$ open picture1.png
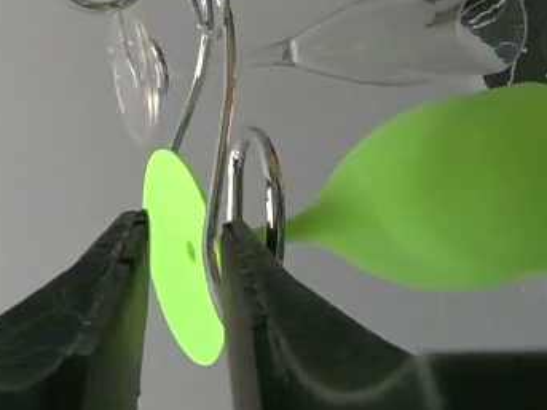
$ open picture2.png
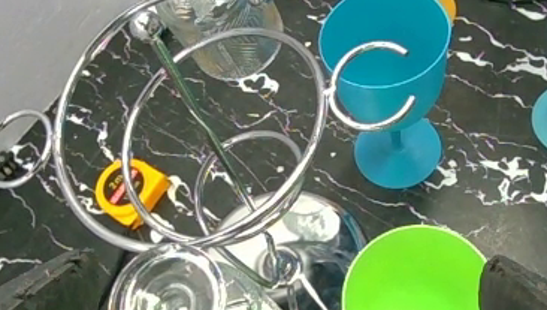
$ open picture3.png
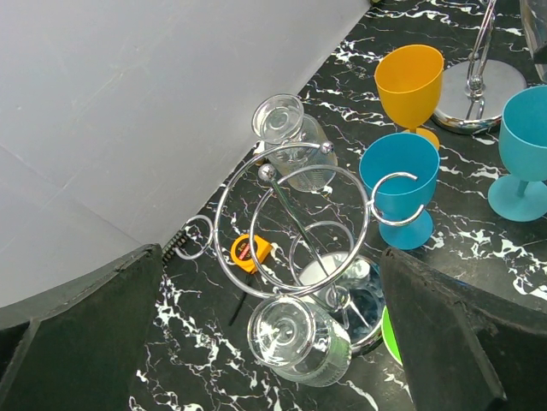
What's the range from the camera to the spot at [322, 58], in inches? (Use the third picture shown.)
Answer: 30.8 inches
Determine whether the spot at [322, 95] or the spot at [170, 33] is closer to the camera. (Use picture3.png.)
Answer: the spot at [170, 33]
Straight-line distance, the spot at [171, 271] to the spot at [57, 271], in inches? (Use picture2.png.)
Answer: 6.6 inches
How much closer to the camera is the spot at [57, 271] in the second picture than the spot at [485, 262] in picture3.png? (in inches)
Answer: 13.8 inches
